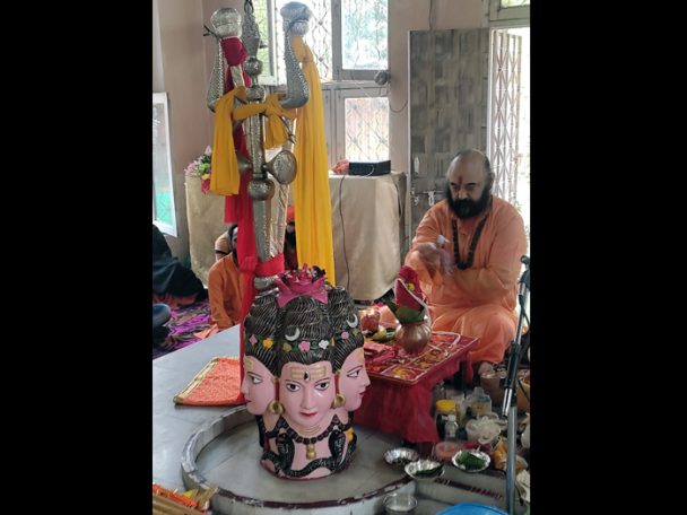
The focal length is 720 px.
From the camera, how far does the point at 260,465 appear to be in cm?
382

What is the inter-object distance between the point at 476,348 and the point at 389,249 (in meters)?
3.08

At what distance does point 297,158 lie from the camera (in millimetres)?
4152

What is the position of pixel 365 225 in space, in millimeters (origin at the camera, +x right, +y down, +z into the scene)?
(226, -331, 7434)

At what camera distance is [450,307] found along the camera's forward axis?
4.96 meters

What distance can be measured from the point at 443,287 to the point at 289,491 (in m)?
1.96

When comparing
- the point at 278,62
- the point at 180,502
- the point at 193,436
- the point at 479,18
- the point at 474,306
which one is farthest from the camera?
the point at 278,62

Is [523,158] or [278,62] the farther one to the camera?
[278,62]

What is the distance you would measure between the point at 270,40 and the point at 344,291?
5655 millimetres

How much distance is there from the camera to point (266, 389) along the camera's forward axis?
139 inches

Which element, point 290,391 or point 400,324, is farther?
point 400,324

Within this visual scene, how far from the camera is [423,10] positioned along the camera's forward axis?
7381 millimetres

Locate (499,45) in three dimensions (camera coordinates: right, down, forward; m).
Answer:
(1.49, -2.02, 6.91)

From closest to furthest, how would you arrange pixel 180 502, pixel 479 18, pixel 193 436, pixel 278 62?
pixel 180 502, pixel 193 436, pixel 479 18, pixel 278 62

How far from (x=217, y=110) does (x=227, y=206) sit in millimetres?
579

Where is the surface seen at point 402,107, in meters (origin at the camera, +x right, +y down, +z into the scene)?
(0.63, -1.59, 7.69)

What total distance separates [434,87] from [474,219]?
2.61 meters

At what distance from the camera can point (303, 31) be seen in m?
4.01

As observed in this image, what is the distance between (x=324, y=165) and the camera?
4160mm

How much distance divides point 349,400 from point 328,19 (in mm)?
5592

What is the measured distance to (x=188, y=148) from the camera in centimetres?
894

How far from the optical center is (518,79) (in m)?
7.17
